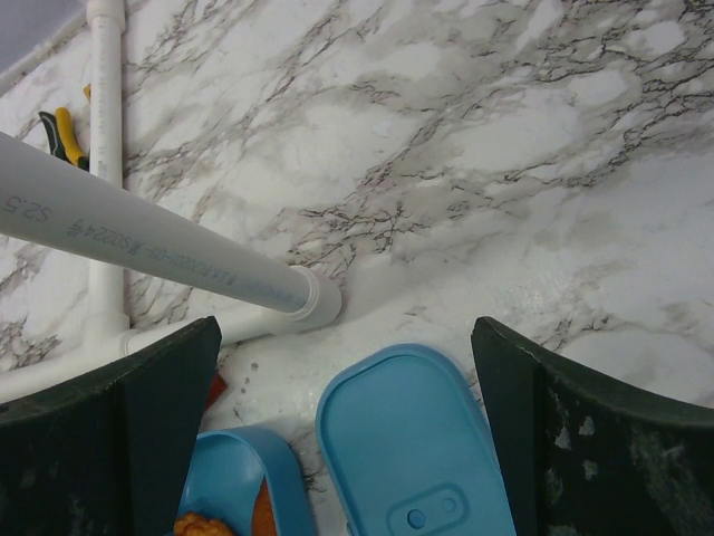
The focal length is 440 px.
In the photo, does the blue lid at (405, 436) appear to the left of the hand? No
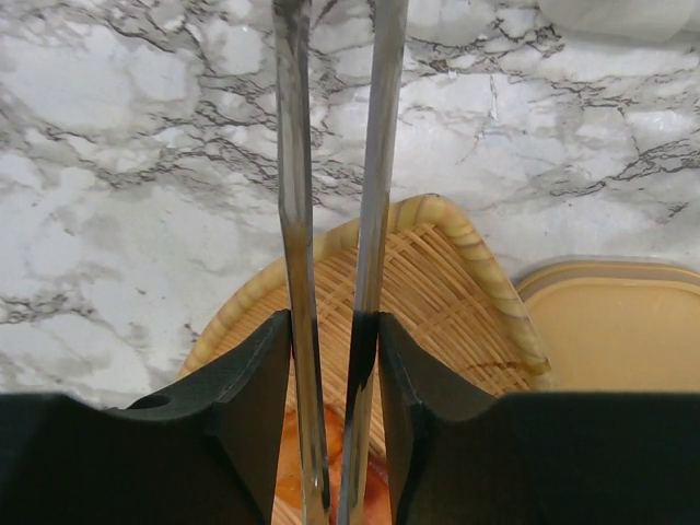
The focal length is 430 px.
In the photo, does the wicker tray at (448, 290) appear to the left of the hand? No
